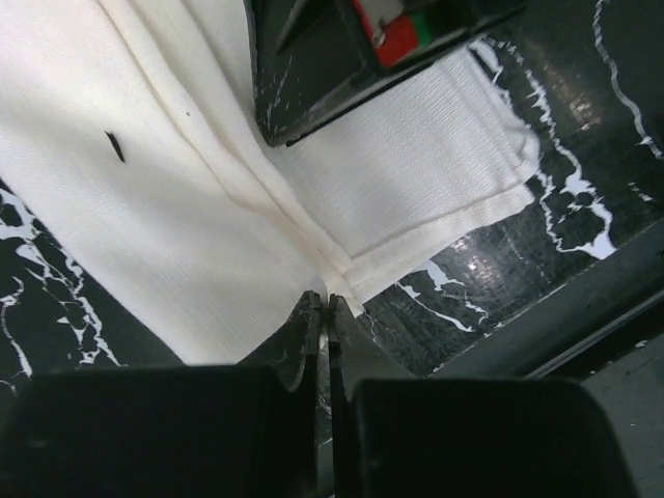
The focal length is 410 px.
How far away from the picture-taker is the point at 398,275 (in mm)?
170

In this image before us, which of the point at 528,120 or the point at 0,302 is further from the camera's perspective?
the point at 0,302

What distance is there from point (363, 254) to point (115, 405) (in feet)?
0.453

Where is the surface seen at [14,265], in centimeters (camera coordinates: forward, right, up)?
(17.7, -14.1, -0.5)

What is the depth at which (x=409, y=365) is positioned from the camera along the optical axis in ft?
0.602

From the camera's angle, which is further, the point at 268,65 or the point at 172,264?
the point at 172,264

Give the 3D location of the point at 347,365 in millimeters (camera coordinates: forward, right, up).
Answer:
(83, 3, -23)

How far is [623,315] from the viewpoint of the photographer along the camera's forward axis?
17.6 centimetres

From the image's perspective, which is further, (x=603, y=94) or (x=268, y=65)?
(x=603, y=94)

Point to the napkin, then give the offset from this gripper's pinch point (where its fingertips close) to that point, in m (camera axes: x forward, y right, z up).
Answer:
(155, 208), offset (0.010, -0.068, 0.037)

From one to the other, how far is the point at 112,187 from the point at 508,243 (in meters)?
0.160

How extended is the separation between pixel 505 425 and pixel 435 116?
138mm

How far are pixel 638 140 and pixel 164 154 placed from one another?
0.182m

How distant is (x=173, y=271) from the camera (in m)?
0.167

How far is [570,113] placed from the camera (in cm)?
15.1

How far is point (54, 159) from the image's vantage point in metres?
0.153

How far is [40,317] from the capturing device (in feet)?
0.603

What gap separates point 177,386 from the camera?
0.033 metres
